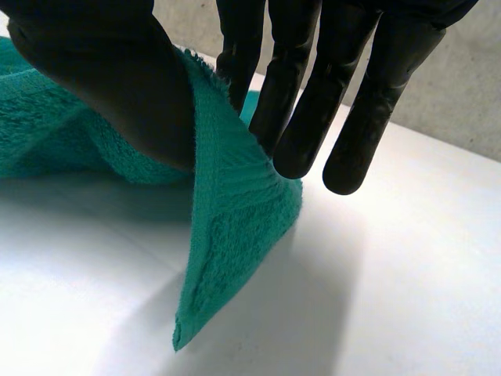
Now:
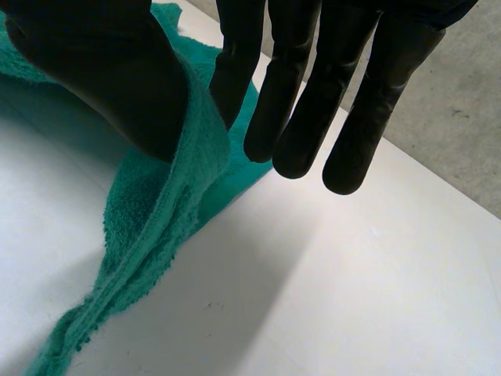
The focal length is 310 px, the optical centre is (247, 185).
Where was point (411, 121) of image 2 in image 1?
[462, 114]
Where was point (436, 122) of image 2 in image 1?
[492, 110]
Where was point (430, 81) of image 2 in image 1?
[475, 69]
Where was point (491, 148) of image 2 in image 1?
out of view
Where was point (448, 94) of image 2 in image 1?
[499, 77]
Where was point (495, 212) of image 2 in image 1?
out of view
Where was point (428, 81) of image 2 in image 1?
[472, 70]
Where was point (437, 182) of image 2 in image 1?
out of view
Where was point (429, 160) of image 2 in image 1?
[494, 151]
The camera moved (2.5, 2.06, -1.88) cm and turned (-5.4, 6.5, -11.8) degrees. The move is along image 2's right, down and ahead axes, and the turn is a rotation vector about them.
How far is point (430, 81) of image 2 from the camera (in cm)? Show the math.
In image 1: (475, 69)
Lens distortion: small
Without the rotation = (475, 69) rotated by (5.4, -6.5, 11.8) degrees = (451, 89)
Parallax in x = 451 - 430 = 21 px
Pixels from centre = 451 - 247 = 204 px
Depth = (focal length · move right - pixels from centre · move ahead) / parallax = (310 · 2.5 - 204 · (-1.88)) / 21 = (775 - (-383.52)) / 21 = 1158.52 / 21 = 55.2 cm
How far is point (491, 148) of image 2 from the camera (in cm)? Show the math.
In image 1: out of view, so can't triangulate
Depth ≈ 53.8 cm
